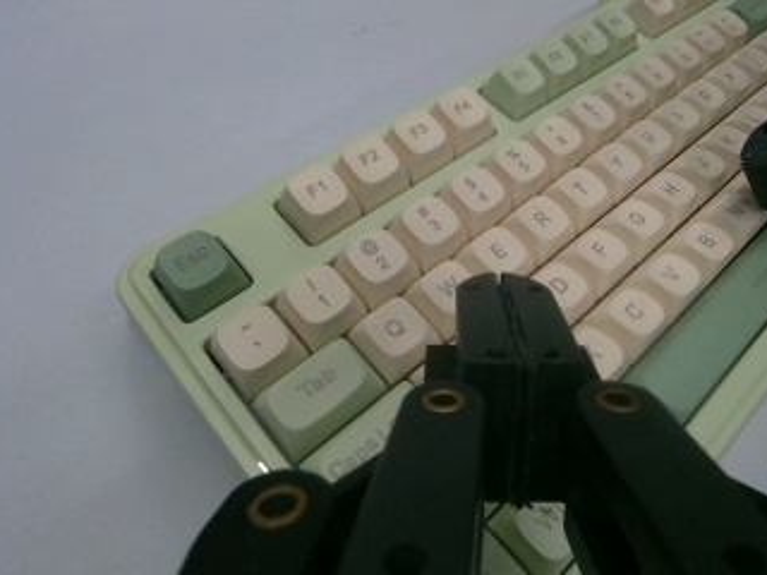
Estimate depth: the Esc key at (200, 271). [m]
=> 0.129
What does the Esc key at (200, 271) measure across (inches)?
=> 0.8
